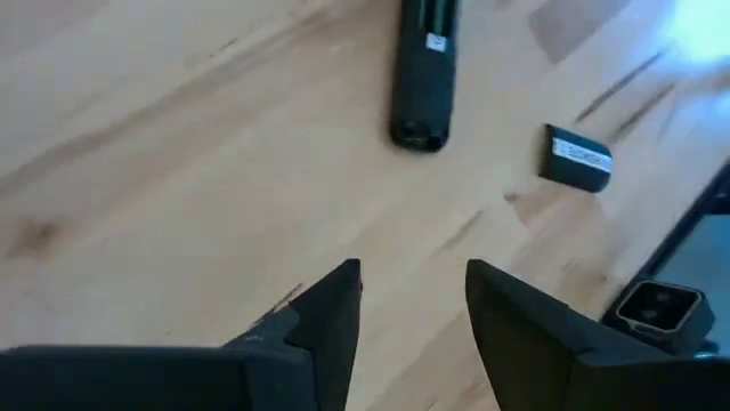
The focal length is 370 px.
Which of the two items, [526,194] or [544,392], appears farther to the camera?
[526,194]

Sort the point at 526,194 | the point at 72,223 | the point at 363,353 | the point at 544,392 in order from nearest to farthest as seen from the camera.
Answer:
the point at 544,392 → the point at 72,223 → the point at 363,353 → the point at 526,194

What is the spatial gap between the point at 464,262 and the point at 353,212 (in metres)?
0.085

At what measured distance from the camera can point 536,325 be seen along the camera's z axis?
6.5 cm

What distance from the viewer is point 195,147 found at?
7.79 inches

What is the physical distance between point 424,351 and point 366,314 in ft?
0.156

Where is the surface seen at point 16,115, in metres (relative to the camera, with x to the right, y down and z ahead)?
(-0.166, -0.044, 0.172)

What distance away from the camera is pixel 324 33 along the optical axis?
0.224 meters

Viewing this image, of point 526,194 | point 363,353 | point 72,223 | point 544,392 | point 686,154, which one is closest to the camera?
point 544,392

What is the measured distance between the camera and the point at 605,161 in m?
0.282

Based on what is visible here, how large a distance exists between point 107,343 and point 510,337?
0.640 feet

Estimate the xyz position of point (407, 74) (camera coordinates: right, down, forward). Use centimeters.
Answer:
(2.4, -8.2, 22.6)

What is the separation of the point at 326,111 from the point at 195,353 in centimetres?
20.1

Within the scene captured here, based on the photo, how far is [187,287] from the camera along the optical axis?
0.637 ft

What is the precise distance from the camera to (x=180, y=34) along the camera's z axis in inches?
7.77

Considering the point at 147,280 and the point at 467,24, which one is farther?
the point at 467,24

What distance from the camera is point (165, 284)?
0.191m

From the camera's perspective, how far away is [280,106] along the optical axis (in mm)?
214

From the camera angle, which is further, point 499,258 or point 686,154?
point 686,154

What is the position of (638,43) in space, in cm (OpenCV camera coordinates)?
(23.7, -14.4, 32.0)

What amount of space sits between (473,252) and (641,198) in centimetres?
17.6

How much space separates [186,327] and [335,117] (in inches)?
5.67

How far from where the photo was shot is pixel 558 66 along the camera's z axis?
288mm
